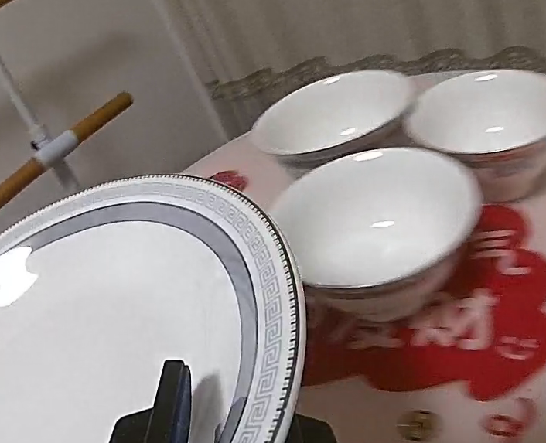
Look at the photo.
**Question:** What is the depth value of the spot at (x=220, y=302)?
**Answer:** about 0.122 m

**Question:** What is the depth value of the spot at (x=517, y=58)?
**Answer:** about 0.974 m

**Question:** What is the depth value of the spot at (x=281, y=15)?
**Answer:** about 1.293 m

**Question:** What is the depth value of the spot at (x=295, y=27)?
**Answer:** about 1.300 m

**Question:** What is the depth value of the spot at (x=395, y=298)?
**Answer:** about 0.190 m

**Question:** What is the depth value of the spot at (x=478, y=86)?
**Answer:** about 0.292 m

